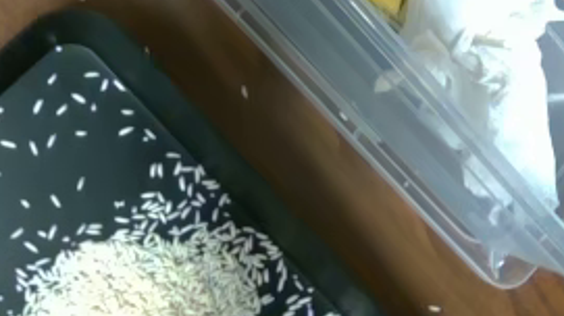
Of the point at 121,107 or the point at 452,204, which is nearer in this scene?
the point at 121,107

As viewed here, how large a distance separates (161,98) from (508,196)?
0.504ft

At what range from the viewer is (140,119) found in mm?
308

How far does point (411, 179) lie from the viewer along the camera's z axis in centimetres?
35.5

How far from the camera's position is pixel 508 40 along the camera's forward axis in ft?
1.017

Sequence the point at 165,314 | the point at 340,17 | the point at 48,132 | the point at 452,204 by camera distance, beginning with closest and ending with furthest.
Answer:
the point at 340,17, the point at 48,132, the point at 165,314, the point at 452,204

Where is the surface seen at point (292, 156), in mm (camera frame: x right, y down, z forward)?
(4, -1, 336)

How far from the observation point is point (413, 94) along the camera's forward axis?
274 millimetres

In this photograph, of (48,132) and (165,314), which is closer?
(48,132)

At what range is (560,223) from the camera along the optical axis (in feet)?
0.882

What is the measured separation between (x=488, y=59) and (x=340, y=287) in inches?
5.10

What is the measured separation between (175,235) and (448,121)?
133 millimetres

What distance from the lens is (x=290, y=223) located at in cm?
33.2

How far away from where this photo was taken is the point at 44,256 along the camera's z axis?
0.967ft

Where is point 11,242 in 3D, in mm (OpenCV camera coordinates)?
(-120, 37, 289)

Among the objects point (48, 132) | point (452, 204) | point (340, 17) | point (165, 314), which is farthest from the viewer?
point (452, 204)

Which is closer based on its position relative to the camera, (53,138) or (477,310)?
(53,138)

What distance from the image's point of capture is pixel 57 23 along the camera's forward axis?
11.40 inches

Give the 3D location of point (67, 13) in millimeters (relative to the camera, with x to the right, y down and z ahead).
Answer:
(-96, -65, 291)

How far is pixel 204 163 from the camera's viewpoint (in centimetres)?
31.9

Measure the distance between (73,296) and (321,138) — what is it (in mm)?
141

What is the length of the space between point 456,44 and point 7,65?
20.0 cm

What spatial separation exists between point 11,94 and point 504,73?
216 millimetres
